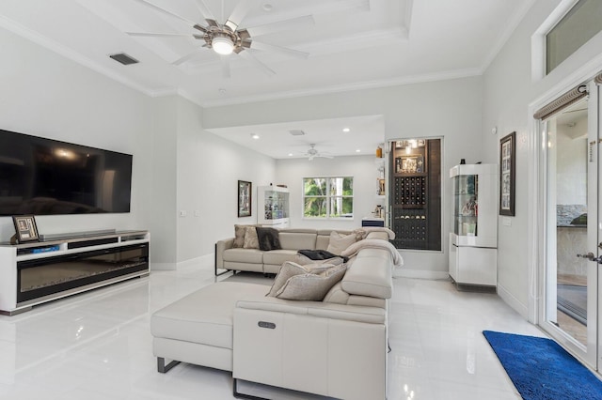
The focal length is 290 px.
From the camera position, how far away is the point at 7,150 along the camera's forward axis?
344 cm

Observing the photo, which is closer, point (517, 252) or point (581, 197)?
point (581, 197)

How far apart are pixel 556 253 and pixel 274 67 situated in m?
4.26

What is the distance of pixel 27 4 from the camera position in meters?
3.18

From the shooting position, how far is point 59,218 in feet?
13.4

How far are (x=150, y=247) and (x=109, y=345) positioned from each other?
2.93 m

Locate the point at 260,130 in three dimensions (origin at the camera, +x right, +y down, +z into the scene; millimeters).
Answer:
(-878, -1504, 6285)

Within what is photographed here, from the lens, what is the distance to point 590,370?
86.4 inches

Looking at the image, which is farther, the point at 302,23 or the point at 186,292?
the point at 186,292

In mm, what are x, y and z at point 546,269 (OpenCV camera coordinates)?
(2454, 699, 2922)

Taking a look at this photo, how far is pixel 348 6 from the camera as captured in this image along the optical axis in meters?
3.38

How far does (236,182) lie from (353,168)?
4.07 metres

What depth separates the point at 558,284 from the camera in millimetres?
2885

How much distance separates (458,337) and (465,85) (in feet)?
12.7

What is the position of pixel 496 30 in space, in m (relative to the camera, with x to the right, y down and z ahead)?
(2.39, -2.08, 3.59)

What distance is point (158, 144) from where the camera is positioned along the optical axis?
556cm

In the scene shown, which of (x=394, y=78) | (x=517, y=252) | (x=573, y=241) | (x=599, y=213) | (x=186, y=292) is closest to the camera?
(x=599, y=213)

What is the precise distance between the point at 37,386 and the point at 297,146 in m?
7.19

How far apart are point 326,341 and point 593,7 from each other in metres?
3.24

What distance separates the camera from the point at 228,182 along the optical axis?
739 cm

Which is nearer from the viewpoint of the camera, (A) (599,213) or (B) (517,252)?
(A) (599,213)

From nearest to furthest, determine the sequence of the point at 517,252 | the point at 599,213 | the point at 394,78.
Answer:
the point at 599,213 < the point at 517,252 < the point at 394,78

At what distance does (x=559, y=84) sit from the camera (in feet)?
8.49
